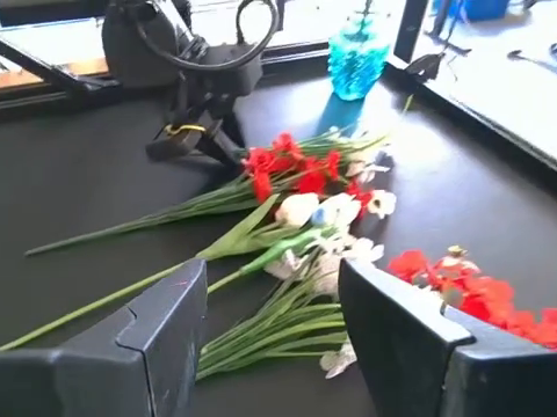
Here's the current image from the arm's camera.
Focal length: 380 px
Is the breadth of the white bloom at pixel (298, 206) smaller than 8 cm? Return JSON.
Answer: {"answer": true}
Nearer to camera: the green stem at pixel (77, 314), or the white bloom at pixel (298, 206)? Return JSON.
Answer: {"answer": "green stem"}
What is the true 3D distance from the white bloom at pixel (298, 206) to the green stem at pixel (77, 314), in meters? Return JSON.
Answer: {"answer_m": 0.221}
